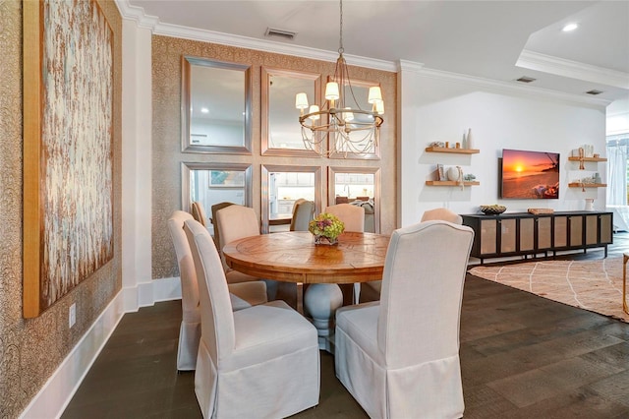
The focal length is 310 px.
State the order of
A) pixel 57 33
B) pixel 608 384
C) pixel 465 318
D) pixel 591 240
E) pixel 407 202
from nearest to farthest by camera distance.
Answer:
pixel 57 33 < pixel 608 384 < pixel 465 318 < pixel 407 202 < pixel 591 240

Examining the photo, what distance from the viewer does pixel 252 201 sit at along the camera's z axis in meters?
3.78

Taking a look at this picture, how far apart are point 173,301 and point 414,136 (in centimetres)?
379

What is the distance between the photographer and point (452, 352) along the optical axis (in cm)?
153

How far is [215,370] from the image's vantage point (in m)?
1.40

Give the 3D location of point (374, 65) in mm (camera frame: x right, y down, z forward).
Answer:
(841, -2004, 4355)

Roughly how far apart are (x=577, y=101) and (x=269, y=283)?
689cm

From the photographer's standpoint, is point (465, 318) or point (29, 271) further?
point (465, 318)

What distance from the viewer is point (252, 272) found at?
5.60 ft

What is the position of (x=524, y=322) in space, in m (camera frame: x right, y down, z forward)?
(1.88, 1.01, 2.80)

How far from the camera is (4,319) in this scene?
47.0 inches

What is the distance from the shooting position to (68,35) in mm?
1724

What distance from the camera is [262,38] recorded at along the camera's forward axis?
3699 millimetres

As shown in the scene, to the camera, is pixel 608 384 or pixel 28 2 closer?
pixel 28 2

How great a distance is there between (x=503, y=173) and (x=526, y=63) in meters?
1.69

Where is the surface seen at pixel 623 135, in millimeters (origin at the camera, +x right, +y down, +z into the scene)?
(8356, -2006, 8461)

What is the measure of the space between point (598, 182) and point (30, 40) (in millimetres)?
8228

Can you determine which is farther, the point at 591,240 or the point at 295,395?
the point at 591,240

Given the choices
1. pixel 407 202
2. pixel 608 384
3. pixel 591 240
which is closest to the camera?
pixel 608 384

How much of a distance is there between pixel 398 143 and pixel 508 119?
2419 mm

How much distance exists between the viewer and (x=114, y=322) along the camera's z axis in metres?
2.68

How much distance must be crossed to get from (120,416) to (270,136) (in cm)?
303

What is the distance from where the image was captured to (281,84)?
12.8 feet
